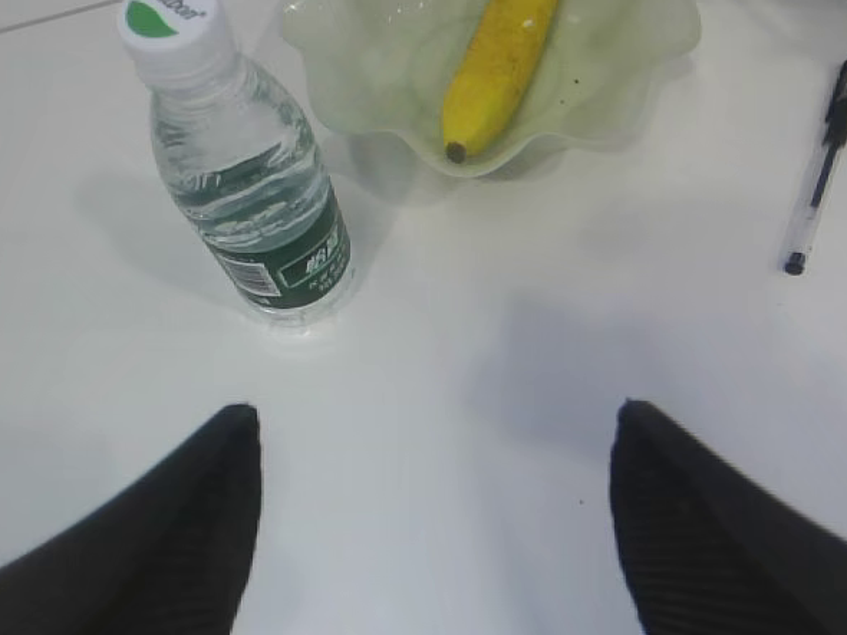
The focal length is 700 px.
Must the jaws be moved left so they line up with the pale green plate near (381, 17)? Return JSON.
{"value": true}
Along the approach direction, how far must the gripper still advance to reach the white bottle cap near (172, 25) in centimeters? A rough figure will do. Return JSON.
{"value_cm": 11}
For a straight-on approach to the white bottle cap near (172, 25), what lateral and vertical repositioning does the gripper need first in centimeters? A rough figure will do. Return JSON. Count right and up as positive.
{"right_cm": -7, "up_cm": 6}
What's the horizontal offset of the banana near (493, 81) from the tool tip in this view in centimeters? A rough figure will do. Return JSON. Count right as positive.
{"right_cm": 3}
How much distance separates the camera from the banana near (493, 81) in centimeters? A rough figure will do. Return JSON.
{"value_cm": 37}
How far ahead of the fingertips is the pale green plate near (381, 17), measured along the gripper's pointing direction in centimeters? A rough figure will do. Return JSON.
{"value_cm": 35}
